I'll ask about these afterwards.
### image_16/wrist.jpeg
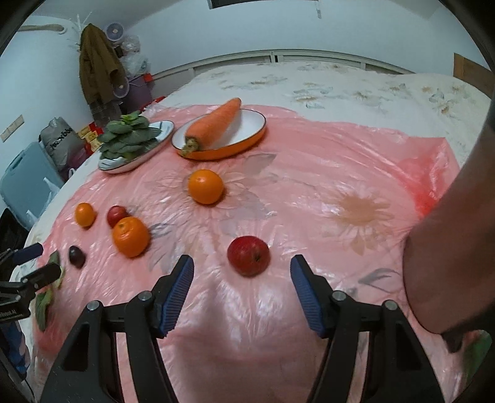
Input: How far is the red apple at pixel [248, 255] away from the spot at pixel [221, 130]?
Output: About 22.1 centimeters, straight-line.
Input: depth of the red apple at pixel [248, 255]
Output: Roughly 14.2 centimeters.
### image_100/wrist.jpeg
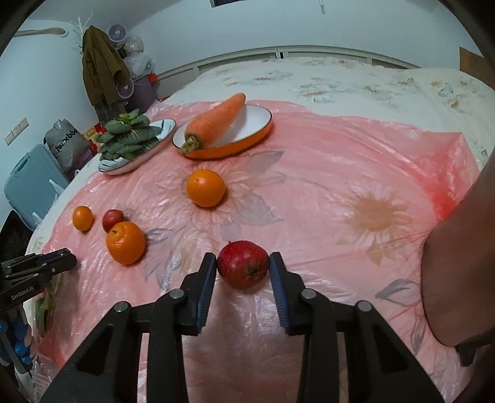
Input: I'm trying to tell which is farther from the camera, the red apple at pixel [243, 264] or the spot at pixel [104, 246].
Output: I'd go with the spot at pixel [104, 246].
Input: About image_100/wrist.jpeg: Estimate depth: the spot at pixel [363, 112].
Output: Depth: 27.4 centimeters.
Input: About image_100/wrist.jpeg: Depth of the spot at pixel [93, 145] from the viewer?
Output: Looks like 119.7 centimeters.
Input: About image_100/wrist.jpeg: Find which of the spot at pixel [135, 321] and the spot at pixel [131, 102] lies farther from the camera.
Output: Looks like the spot at pixel [131, 102].
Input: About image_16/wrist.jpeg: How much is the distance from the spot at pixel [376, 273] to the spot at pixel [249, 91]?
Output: Around 56.9 centimeters, point to point.
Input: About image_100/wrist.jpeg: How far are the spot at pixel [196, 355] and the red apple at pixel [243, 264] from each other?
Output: It comes to 7.7 centimeters.
